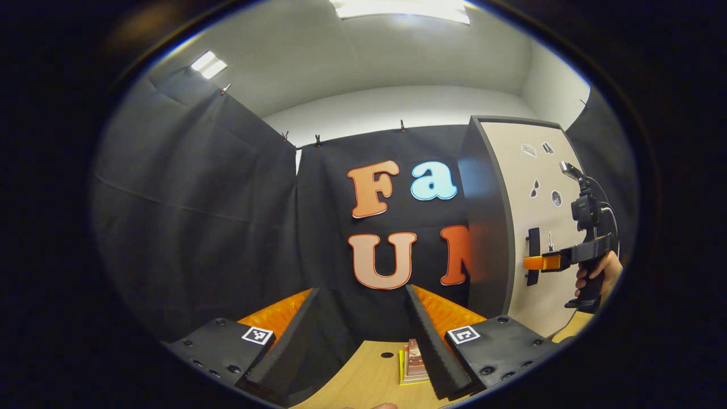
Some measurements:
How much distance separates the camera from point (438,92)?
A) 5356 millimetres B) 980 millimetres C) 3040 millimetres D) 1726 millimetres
D

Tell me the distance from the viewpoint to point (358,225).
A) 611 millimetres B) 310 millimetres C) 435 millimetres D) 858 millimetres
D

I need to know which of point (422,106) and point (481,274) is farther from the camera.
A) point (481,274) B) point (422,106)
B

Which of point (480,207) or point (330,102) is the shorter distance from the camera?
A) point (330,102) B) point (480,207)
B

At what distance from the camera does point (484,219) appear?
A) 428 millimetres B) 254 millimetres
A

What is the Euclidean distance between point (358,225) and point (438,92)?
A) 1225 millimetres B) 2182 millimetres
B

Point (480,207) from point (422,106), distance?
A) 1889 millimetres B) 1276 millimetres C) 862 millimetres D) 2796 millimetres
A

